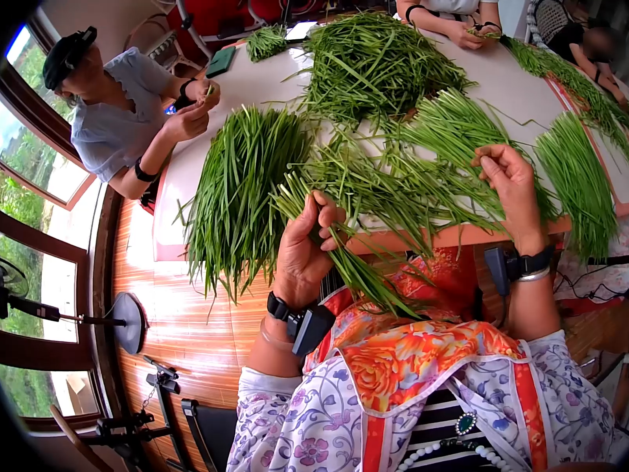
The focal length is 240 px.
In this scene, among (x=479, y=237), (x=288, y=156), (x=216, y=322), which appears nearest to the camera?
(x=479, y=237)

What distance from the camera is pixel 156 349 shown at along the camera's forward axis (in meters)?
1.131

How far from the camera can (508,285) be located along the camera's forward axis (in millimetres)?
243

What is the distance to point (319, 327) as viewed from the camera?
0.884ft

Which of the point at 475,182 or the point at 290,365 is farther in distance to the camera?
the point at 475,182

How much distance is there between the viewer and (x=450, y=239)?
345 mm

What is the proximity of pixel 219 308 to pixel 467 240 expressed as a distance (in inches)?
46.59

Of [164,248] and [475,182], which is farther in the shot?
[164,248]

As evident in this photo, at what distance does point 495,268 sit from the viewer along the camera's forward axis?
255 mm

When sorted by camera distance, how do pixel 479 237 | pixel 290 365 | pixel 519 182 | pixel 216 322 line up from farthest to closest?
pixel 216 322, pixel 479 237, pixel 290 365, pixel 519 182

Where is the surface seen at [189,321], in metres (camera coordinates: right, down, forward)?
(-0.709, 0.485, 1.169)

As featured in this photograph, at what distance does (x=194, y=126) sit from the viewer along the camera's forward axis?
1.453 feet

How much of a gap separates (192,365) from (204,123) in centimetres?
127.9

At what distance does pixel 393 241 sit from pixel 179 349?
136.8 cm

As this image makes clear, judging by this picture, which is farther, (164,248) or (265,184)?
(164,248)

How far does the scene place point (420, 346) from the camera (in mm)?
233

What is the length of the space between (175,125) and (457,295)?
2.469 ft

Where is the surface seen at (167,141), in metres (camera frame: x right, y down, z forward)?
(-0.341, -0.208, 0.443)

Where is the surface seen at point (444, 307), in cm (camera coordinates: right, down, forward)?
(23.4, 13.4, 38.0)

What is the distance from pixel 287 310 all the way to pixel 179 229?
30.7 centimetres

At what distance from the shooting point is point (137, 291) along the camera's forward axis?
4.445 feet

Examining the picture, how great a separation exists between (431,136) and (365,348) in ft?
1.219

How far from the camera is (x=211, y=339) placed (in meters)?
1.137
